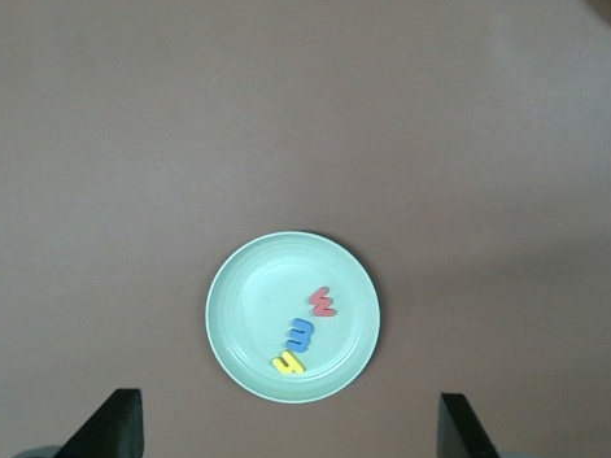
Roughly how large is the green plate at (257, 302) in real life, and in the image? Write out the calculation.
Actual size ≈ 20.0 cm
Opposite edges: (205, 317), (380, 317)
Size in pixels = 380 - 205 = 175 px
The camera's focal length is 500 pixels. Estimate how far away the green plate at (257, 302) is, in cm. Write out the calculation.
Depth = focal length × actual size / size in pixels = 500 × 20.0 / 175 = 57.1 cm
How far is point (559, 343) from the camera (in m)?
0.589
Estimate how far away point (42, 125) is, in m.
0.593
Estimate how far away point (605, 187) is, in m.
0.575
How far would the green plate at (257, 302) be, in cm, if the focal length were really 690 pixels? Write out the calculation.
Depth = focal length × actual size / size in pixels = 690 × 20.0 / 175 = 78.9 cm
